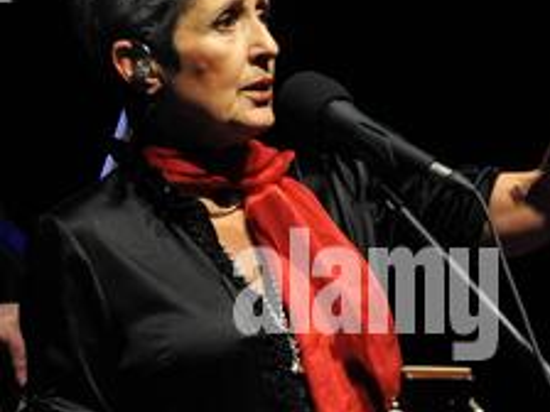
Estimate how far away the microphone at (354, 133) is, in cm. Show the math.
Edges: (277, 107), (477, 187)
Real size across the line of sight ≈ 24.1 cm
Apparent size = √((477 − 277)² + (187 − 107)²) = 215 px
Focal length ≈ 4260 px
Depth = focal length × real size / apparent size = 4260 × 24.1 / 215 = 477.5 cm
